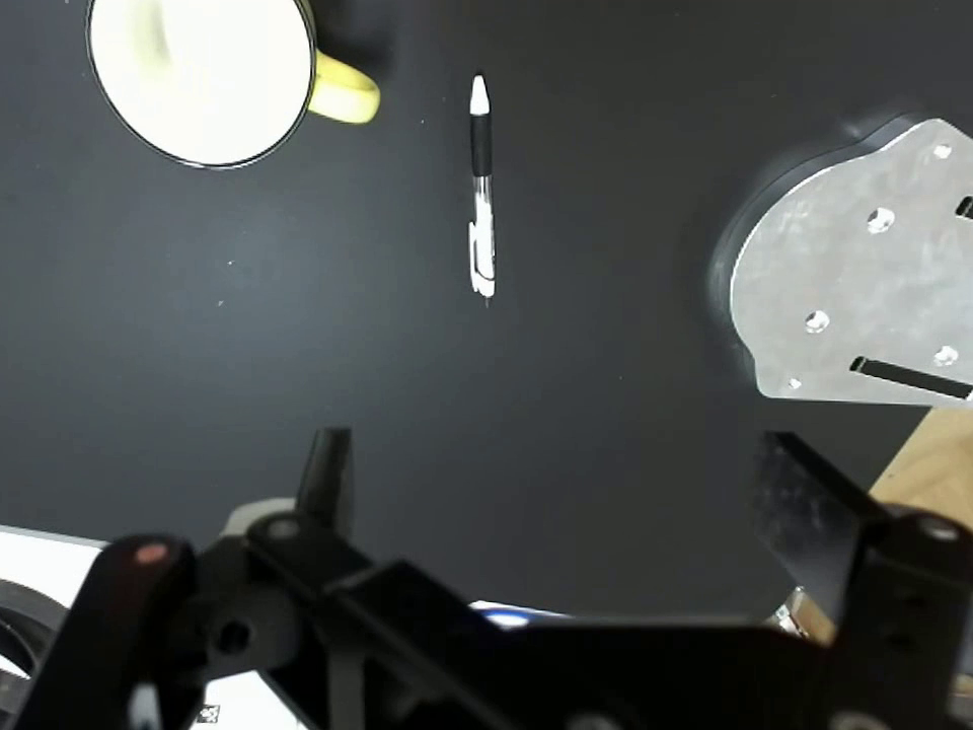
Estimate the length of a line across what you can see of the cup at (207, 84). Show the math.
Actual size ≈ 12.8 cm
Edge pixels: (99, 84), (375, 84)
Apparent size = 375 - 99 = 276 px
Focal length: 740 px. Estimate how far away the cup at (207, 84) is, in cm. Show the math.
Depth = focal length · actual size / apparent size = 740 · 12.8 / 276 = 34.3 cm
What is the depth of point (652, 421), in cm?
53.6
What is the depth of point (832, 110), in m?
0.429
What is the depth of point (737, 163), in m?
0.441
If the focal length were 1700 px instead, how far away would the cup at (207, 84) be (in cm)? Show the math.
Depth = focal length · actual size / apparent size = 1700 · 12.8 / 276 = 78.8 cm
